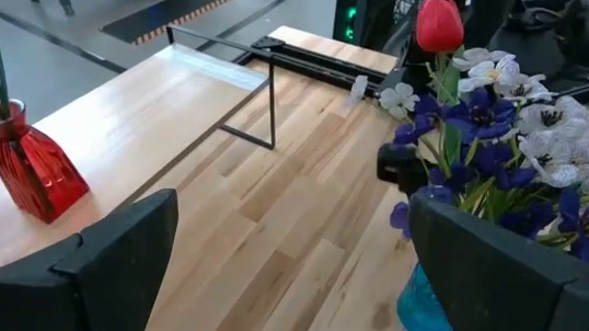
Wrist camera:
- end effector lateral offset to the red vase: left: 21.7 centimetres
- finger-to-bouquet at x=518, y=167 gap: 16.3 centimetres
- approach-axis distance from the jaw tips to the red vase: 19.5 centimetres
